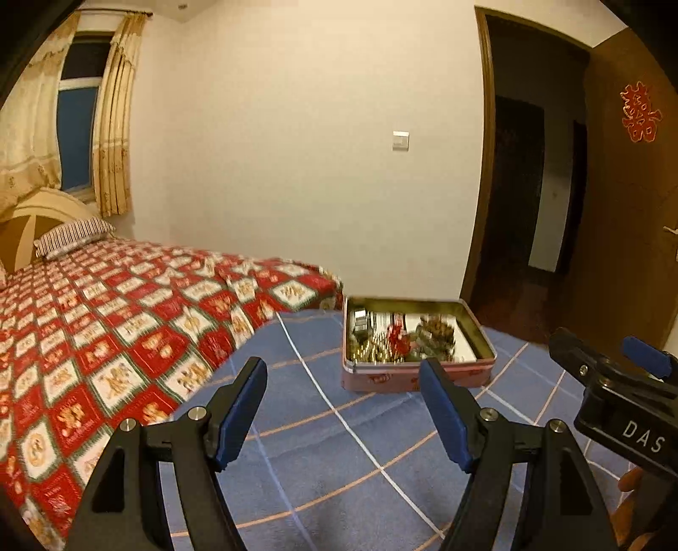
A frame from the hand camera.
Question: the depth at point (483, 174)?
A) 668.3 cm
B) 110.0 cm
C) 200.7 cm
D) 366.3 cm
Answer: B) 110.0 cm

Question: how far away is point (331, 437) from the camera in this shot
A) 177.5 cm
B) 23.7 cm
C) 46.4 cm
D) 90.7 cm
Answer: B) 23.7 cm

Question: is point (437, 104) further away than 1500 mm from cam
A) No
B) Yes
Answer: A) No

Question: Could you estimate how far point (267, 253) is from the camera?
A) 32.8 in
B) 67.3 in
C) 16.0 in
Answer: B) 67.3 in

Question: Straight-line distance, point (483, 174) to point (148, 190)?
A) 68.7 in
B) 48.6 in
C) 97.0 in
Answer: C) 97.0 in

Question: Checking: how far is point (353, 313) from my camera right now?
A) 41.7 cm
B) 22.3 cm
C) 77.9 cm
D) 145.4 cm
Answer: A) 41.7 cm

